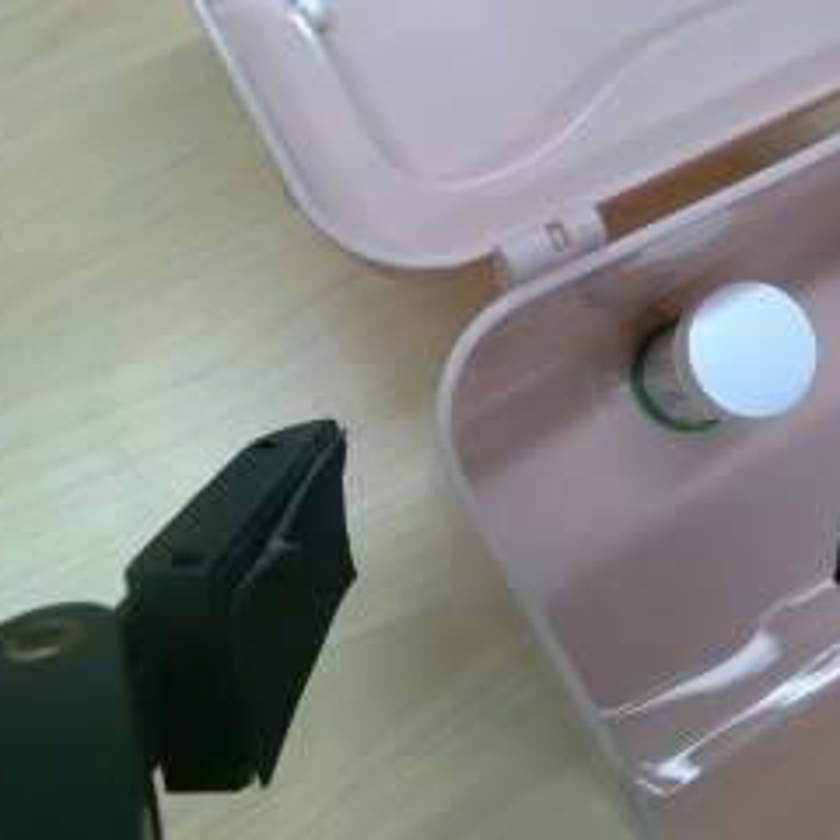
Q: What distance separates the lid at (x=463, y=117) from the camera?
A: approx. 6.8 inches
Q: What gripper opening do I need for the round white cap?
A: approx. 1.6 inches
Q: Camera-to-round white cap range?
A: approx. 8.5 inches
